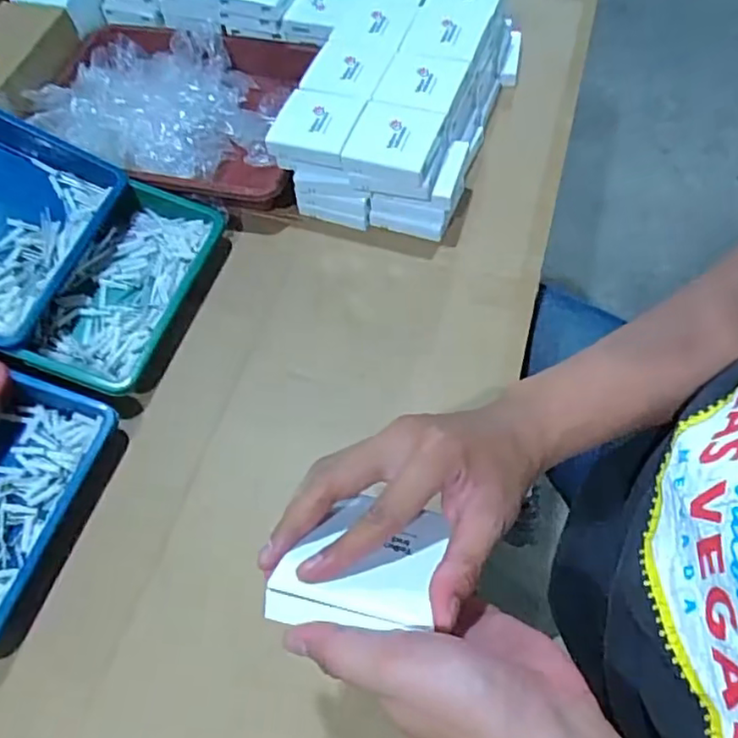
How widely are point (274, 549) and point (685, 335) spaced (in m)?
0.279

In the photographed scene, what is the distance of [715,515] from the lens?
0.887 feet

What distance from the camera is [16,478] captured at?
1.808ft

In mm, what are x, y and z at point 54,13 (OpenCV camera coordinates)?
(-381, -430, 744)

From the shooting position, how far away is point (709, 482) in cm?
28.3

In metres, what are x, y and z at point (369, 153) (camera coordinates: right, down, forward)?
(0.000, -0.210, 0.598)

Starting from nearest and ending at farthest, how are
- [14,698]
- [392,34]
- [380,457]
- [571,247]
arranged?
[380,457]
[14,698]
[392,34]
[571,247]

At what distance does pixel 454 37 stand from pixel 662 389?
491 millimetres

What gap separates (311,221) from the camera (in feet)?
2.297

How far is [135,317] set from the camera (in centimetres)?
62.9

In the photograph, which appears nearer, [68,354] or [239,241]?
[68,354]

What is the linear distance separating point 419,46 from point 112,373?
0.470 m

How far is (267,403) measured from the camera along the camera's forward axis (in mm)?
596

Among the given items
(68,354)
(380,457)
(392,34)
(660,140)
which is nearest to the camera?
(380,457)

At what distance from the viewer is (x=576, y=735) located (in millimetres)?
256

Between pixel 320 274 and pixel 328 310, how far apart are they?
0.162 ft

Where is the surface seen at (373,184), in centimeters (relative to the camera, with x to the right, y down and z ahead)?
(0.5, -18.9, 62.9)

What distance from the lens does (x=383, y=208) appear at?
66.2 cm

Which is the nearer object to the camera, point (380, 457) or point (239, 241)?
point (380, 457)

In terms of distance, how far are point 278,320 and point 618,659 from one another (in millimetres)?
427

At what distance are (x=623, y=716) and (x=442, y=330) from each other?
1.222ft

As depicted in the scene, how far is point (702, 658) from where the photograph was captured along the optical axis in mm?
269

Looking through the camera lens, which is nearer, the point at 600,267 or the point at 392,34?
the point at 392,34
